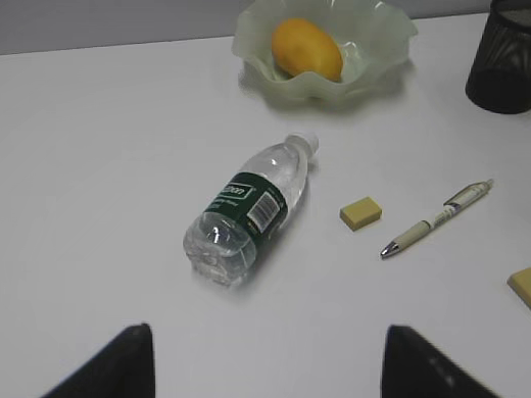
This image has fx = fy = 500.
A rope from the camera is just long enough to reach the bottle @ 225,239. Would it reach the mango too?
A: yes
B: no
B

Would it be a mistake to describe the mango as being to the left of the yellow eraser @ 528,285 in this photo?
A: yes
B: no
B

To bring the yellow eraser to the middle of the view, should the viewport pan left or right?
A: right
B: left
A

If the bottle @ 225,239 were set centered on the yellow eraser, would some of the yellow eraser still show around it when seen from above?
A: no
B: yes
A

